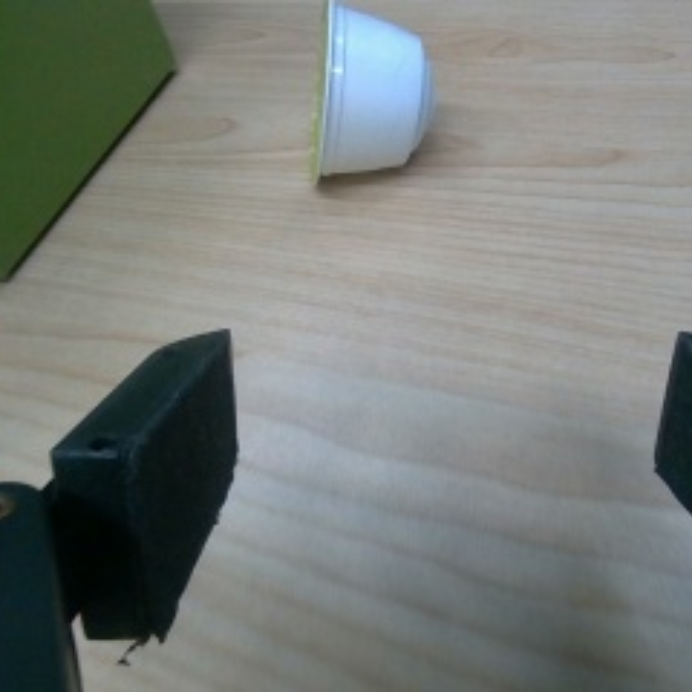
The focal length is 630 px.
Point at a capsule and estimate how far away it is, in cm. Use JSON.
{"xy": [370, 90], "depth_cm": 17.3}
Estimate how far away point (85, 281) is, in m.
0.19
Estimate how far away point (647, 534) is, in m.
0.12
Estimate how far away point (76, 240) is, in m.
0.20
